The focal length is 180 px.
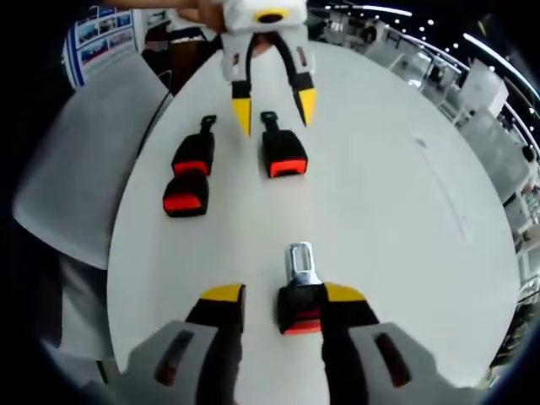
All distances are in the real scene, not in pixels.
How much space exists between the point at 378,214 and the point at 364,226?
0.031m

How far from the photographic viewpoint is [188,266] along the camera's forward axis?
164 mm

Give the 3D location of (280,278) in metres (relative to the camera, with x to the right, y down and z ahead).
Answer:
(0.004, 0.070, 0.165)

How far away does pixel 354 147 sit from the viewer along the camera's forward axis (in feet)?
0.882

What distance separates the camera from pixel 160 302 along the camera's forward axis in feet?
0.459

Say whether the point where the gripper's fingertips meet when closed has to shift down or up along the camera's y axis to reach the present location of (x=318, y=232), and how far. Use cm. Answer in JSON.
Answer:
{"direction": "up", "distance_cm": 3.3}

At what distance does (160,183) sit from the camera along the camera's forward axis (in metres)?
0.213

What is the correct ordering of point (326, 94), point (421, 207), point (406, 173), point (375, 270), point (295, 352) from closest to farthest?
point (295, 352)
point (375, 270)
point (421, 207)
point (406, 173)
point (326, 94)

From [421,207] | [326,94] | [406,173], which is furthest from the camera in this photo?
[326,94]

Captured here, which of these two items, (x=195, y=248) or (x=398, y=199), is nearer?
(x=195, y=248)

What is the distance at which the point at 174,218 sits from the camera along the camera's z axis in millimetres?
188

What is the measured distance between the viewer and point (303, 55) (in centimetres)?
14.2

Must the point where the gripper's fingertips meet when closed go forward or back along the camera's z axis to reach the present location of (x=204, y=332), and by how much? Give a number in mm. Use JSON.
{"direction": "back", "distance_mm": 71}

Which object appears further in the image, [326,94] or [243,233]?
[326,94]

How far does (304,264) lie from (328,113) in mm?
298

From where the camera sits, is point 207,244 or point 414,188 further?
point 414,188

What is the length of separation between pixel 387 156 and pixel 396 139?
85mm

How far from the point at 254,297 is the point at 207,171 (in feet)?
0.505

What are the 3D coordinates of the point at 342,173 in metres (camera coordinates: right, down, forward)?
(0.094, -0.047, 0.237)

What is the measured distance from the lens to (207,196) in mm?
194

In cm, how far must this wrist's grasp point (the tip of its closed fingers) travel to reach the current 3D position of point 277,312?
4.5

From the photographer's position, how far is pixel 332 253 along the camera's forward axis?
0.180 metres

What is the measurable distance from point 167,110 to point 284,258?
40.8 cm

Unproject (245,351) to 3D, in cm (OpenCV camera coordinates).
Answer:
(-2.9, 13.7, 12.6)

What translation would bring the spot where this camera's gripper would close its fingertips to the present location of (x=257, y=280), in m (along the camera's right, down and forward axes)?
(-0.022, 0.010, 0.038)

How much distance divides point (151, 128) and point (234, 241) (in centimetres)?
31.4

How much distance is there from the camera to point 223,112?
0.986ft
